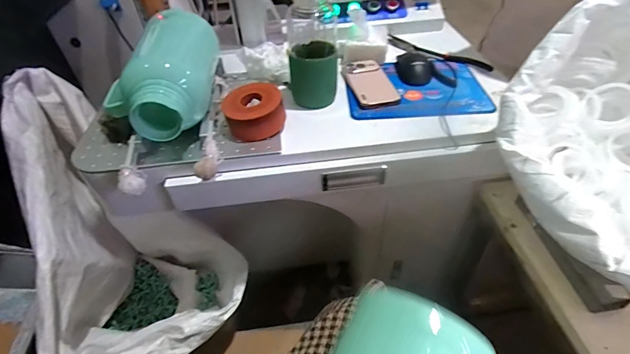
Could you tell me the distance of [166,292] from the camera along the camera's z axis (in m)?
1.033

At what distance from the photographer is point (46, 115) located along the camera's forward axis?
973 millimetres

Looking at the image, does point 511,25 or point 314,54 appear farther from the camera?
point 511,25

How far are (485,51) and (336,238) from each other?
0.812 metres

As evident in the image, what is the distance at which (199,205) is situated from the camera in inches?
22.63

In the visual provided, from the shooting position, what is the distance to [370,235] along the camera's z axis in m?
0.756

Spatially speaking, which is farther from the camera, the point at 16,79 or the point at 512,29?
the point at 512,29

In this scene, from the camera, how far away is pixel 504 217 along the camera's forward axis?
0.589m

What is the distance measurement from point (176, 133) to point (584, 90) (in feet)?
1.898

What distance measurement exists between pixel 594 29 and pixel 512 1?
25.88 inches

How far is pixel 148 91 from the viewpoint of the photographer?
490mm

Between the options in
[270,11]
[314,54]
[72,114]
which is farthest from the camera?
[72,114]

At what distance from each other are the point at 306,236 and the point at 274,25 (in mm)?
601

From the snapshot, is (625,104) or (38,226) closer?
(625,104)

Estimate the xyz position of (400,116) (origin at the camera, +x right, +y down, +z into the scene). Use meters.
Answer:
(0.153, -0.107, 0.626)

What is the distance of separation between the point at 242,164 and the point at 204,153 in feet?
0.201

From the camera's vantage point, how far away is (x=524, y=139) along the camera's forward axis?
42.7 cm

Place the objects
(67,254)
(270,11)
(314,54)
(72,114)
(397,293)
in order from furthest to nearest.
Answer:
(72,114) → (270,11) → (67,254) → (314,54) → (397,293)

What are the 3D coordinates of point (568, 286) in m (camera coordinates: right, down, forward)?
(0.357, 0.154, 0.493)

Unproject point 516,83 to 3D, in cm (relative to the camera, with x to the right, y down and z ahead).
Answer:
(25.9, -11.9, 44.9)

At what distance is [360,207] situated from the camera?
0.690 metres

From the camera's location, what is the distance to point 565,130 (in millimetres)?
462

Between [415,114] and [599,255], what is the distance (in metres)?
0.354
